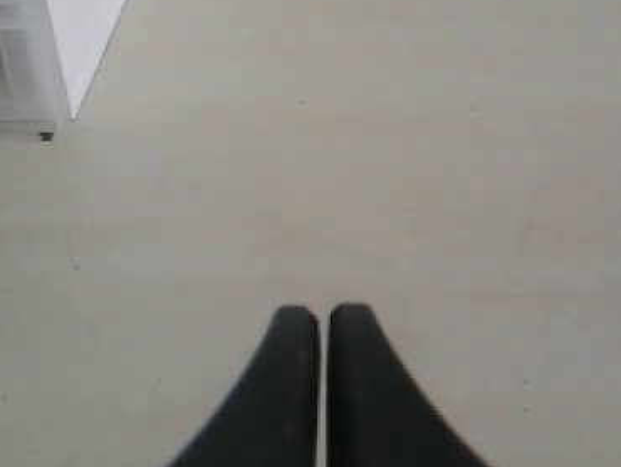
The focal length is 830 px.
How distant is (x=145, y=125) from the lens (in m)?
0.482

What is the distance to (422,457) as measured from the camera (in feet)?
0.264

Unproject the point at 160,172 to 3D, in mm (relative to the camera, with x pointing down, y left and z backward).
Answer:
(-33, 81, -448)

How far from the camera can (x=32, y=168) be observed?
17.80 inches

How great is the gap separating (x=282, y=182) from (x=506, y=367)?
156mm

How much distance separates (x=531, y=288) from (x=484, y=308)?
1.03 inches

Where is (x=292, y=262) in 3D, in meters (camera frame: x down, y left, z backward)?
(0.014, 0.008, -0.392)

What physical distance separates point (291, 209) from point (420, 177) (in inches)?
2.88

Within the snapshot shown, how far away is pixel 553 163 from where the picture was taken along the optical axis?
446 mm

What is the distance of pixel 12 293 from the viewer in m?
0.383

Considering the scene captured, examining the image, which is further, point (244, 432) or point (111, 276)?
point (111, 276)

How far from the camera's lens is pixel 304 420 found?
0.088 m

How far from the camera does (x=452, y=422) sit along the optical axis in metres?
0.324

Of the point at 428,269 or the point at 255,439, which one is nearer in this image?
the point at 255,439

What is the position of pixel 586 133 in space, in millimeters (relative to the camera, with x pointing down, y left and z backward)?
(-57, -158, -467)

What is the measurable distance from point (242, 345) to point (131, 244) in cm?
8.7

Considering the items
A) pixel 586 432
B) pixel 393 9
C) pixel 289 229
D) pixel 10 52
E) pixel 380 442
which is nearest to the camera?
pixel 380 442

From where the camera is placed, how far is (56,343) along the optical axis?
0.359m

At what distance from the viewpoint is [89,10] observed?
510 mm

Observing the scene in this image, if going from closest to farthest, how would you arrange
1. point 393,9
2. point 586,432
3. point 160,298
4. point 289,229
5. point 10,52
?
point 586,432 → point 160,298 → point 289,229 → point 10,52 → point 393,9

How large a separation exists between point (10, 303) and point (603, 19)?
0.434 m

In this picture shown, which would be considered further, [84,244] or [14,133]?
[14,133]

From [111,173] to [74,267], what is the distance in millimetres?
72
